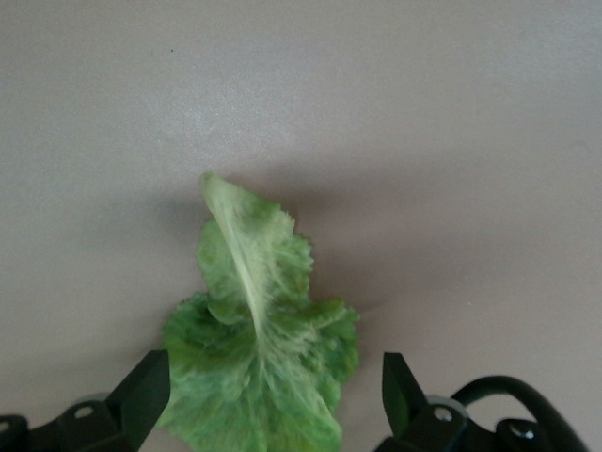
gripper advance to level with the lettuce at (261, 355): 3cm
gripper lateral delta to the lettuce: 1cm to the left
